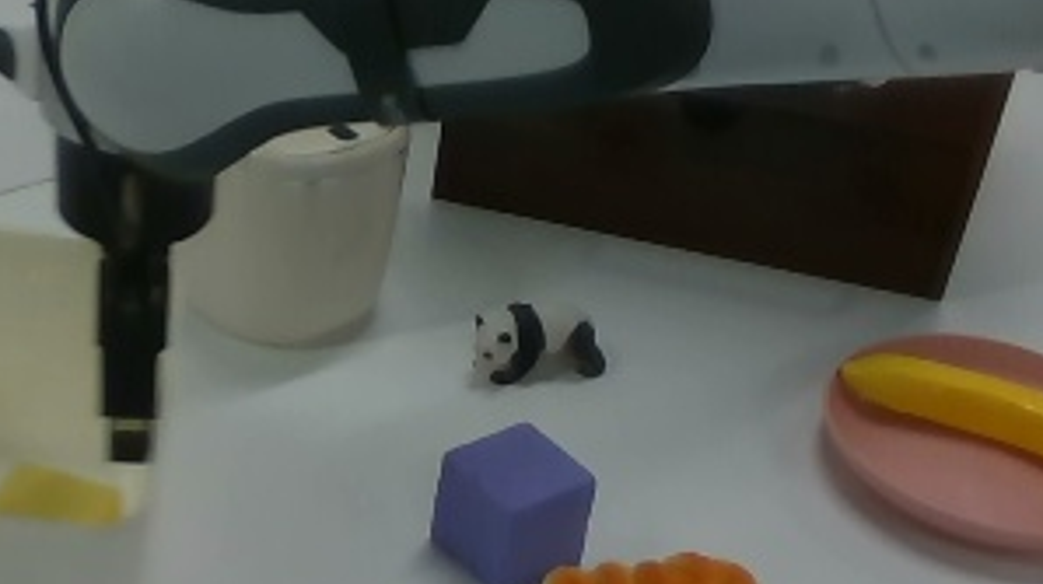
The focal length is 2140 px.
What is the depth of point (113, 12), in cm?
76.3
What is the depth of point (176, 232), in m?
0.963
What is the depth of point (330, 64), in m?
0.736
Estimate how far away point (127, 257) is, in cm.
96.3
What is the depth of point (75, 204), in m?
0.959
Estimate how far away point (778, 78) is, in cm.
70.8
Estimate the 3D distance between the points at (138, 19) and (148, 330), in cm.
22.1
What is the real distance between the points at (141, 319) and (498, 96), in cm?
27.8
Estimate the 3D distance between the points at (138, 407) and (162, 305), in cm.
5.1
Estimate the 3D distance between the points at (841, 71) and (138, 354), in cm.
37.0
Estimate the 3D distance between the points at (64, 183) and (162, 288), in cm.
7.1
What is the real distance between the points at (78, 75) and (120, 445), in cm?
27.0
